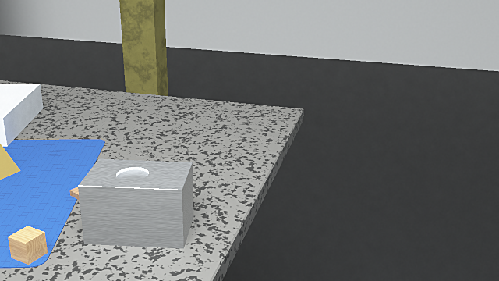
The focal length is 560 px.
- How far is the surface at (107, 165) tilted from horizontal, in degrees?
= 0
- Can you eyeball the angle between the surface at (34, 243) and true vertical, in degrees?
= 1
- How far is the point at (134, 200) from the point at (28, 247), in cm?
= 12.5
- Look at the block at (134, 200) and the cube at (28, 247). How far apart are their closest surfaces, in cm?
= 4.2
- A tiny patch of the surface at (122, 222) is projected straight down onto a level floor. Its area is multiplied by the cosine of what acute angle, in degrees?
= 90
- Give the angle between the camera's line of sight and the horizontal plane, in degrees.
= 22
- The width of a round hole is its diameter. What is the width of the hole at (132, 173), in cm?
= 3.8
